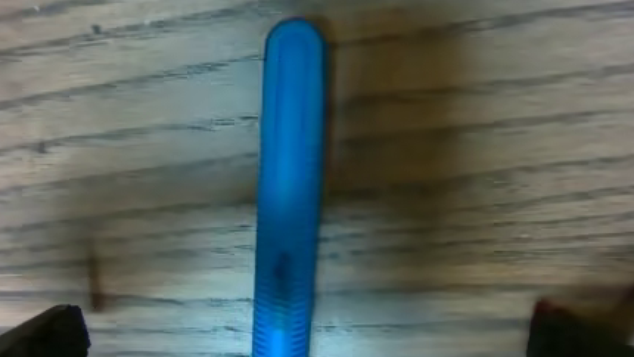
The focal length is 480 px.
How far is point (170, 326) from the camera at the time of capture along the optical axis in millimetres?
106

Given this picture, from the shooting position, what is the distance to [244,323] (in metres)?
0.10

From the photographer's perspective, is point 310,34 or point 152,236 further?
point 152,236

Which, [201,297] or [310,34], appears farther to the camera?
[201,297]

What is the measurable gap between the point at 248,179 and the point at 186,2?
35mm

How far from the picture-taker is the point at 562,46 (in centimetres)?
8.5

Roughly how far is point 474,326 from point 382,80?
5.6 centimetres

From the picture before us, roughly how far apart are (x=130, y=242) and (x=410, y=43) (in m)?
0.07

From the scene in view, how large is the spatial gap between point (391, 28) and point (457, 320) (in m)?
0.06

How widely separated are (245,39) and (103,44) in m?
0.03

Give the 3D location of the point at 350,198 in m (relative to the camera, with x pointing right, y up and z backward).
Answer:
(0.006, -0.004, -0.095)

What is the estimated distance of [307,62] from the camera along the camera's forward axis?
0.08 metres

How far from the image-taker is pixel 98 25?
0.09 m

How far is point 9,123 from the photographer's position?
0.09 meters

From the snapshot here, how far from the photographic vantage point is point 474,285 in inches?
3.94

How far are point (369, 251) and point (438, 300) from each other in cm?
1.8

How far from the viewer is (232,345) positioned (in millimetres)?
107

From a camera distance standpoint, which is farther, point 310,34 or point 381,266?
point 381,266

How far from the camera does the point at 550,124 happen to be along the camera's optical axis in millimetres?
89

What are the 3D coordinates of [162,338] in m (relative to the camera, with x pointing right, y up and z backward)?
(-0.035, -0.036, -0.107)

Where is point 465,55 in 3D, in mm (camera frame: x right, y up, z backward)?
(27, 22, -86)
